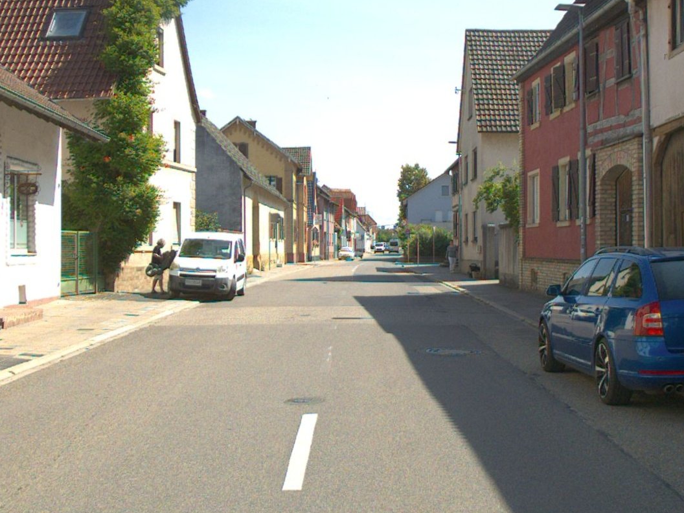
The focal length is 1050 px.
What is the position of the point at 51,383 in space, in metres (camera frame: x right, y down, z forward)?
(-3.19, 1.33, 11.50)

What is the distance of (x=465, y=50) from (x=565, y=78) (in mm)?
22840

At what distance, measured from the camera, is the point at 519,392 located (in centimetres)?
1041

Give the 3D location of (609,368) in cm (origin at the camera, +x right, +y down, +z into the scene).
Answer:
(262, 104, 1025)

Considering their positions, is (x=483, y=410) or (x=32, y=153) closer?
(x=483, y=410)

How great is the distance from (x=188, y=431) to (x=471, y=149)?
1601 inches

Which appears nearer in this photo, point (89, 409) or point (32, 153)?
point (89, 409)

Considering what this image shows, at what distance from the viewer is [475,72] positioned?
4591 centimetres

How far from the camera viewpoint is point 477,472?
689 cm

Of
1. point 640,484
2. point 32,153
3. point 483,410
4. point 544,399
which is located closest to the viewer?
point 640,484

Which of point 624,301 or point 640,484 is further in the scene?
point 624,301

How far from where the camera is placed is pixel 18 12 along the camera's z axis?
1256 inches

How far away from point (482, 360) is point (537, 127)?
59.2ft

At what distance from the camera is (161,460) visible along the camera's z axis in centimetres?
740

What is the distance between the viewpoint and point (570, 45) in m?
25.6

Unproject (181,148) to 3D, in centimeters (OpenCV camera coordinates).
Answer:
(-554, -356, 3611)

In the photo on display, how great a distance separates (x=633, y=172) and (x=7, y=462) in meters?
17.2

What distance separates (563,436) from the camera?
8199 millimetres

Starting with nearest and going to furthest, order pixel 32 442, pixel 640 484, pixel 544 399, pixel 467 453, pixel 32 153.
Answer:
pixel 640 484, pixel 467 453, pixel 32 442, pixel 544 399, pixel 32 153

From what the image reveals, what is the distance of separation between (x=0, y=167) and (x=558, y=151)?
14289 millimetres

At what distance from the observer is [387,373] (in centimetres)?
1191

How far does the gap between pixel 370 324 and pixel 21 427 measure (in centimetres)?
1068

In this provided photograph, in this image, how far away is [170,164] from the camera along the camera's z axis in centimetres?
3013
